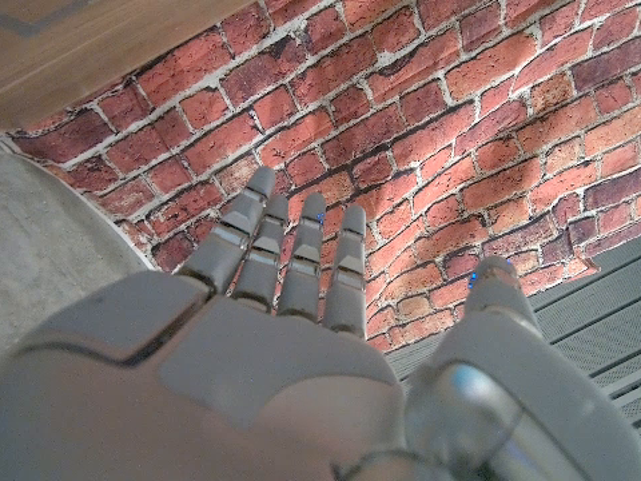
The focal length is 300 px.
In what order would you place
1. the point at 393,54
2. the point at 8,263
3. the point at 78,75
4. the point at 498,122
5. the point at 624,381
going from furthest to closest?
the point at 624,381, the point at 498,122, the point at 393,54, the point at 78,75, the point at 8,263

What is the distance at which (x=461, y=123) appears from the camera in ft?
2.134

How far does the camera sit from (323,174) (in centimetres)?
72.9

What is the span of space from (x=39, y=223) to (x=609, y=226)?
1271 millimetres

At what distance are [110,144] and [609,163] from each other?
115.8cm

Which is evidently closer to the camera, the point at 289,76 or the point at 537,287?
the point at 289,76

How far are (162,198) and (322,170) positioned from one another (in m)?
0.379

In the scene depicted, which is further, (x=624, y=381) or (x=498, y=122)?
(x=624, y=381)

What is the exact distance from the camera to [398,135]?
0.657 meters

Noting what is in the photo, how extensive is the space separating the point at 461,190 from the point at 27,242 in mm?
885

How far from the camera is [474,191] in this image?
751mm

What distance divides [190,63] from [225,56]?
6.8 centimetres

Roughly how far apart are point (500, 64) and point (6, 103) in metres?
0.867

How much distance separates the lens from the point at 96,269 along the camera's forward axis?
588mm

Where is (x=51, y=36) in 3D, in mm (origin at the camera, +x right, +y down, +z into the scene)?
(-320, -223, 364)

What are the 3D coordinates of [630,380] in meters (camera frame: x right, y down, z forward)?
(1.246, 0.518, 1.160)

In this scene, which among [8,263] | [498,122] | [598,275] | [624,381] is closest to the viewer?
[8,263]

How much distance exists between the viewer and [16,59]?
1.212ft

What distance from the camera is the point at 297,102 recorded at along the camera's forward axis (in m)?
0.672

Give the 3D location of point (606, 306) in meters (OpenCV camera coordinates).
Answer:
(1.418, 0.303, 1.442)

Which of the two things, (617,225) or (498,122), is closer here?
(498,122)

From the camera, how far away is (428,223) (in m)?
0.791

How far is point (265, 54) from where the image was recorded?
628 mm
